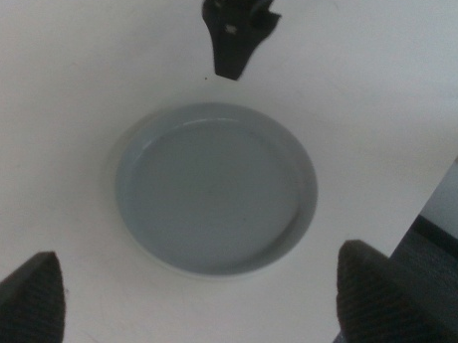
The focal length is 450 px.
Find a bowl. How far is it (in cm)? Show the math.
Position in the image: (216, 188)
Edges: (115, 189), (316, 189)
Apparent size = 316 - 115 = 201 px
Physical size ≈ 18.8 cm
Distance = focal length * physical size / apparent size = 450 * 18.8 / 201 = 42.1 cm
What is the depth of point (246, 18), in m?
0.321
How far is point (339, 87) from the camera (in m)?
0.531
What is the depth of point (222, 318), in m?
0.373
